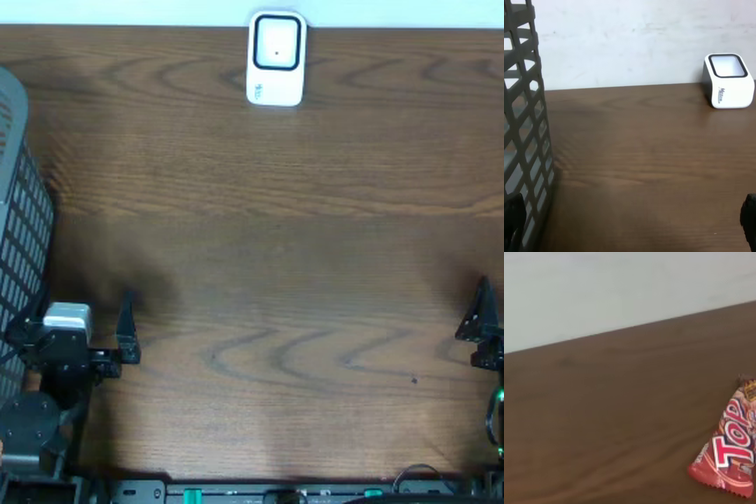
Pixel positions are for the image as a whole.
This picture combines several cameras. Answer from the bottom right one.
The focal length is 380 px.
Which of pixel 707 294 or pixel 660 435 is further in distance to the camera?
pixel 707 294

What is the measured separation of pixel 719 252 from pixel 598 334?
0.230 meters

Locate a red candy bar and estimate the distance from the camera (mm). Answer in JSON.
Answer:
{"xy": [739, 434], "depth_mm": 347}

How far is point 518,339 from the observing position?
590 mm

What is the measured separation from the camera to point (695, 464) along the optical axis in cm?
33.1

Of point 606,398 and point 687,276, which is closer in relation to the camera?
point 606,398

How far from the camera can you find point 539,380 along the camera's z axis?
0.506 metres

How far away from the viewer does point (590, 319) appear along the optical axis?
61.6 centimetres

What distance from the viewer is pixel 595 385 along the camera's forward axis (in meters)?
0.484

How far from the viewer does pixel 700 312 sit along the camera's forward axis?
0.675 metres

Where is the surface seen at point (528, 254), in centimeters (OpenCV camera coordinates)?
(-14.8, -18.0, 53.8)

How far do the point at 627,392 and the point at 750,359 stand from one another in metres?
0.168

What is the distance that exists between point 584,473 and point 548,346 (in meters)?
0.312

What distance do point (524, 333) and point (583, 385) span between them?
171 millimetres

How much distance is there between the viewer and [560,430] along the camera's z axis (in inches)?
15.93

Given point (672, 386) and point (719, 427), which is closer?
point (719, 427)

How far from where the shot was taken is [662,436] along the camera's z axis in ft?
1.276

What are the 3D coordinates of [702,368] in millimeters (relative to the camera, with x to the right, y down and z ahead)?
(88, -12, 504)
